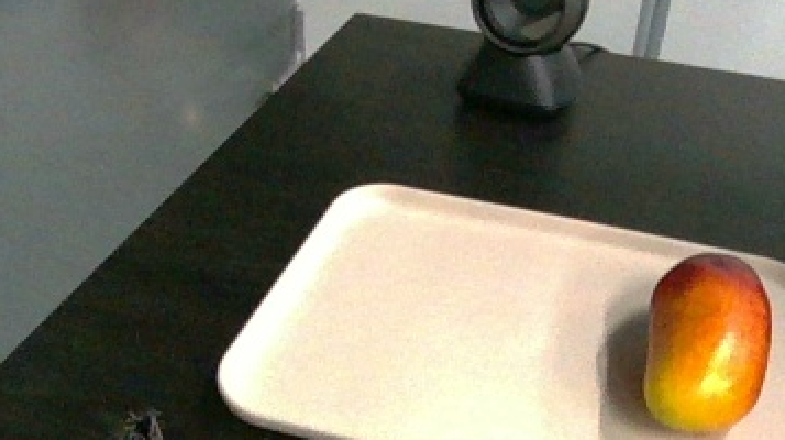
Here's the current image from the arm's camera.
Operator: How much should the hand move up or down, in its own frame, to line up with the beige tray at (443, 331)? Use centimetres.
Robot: For the arm to point straight at the beige tray at (443, 331), its up/down shift in the tool frame is 22.4 cm down.
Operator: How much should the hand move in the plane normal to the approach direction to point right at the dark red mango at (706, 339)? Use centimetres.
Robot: Shift 11.9 cm to the right and 18.4 cm down.
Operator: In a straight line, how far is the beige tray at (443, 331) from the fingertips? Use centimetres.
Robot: roughly 39.1 cm
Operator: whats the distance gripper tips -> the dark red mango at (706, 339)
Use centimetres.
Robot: Distance is 33.9 cm.
